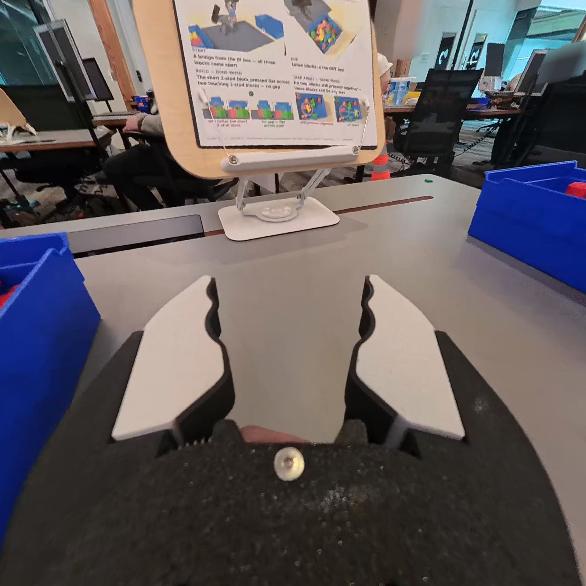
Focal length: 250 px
The z-distance from the camera to the grey table at (x=317, y=269) is 36.4 centimeters.
The distance from the spot at (x=495, y=54) to the grey table at (x=317, y=269) is 432.9 centimeters.
In this image, the spot at (x=522, y=40) is behind the spot at (x=299, y=144) by roughly 446.4 centimeters.
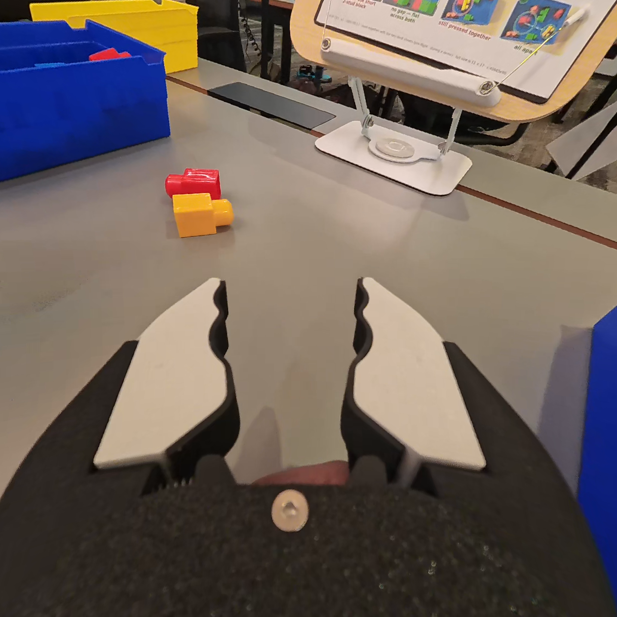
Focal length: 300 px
The z-distance from the camera to the red block at (x=193, y=182) is 32.2 centimeters.
The distance from the white stand at (x=397, y=153) to the red block at (x=193, y=182) is 32.5 centimeters.
In this image, the white stand at (x=397, y=153) is behind the yellow one-stud block at (x=201, y=214) by roughly 18.1 centimeters.
